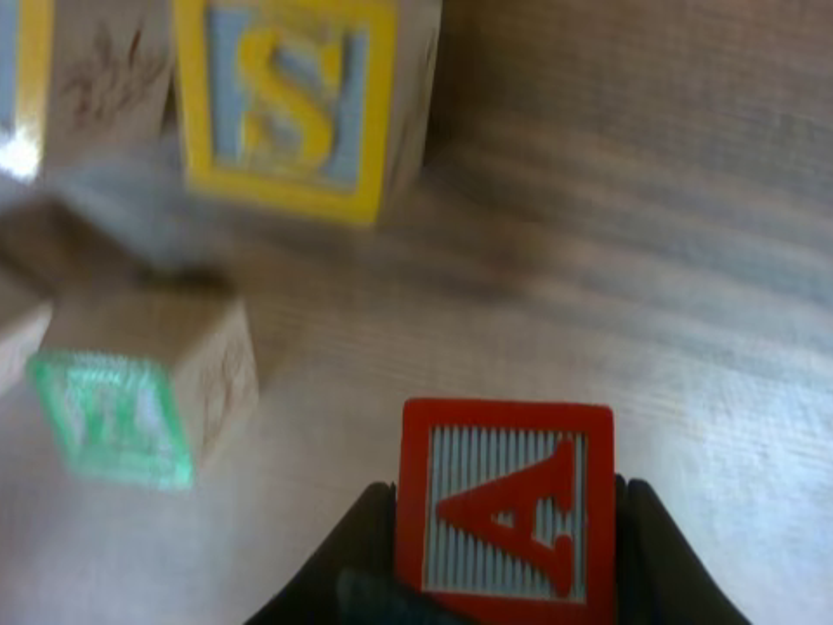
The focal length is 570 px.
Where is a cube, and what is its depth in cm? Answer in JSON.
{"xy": [143, 370], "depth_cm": 10.6}
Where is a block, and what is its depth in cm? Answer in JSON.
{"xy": [304, 70], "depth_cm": 7.5}
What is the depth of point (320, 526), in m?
0.169
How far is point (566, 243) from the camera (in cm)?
11.4
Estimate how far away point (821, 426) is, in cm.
12.8
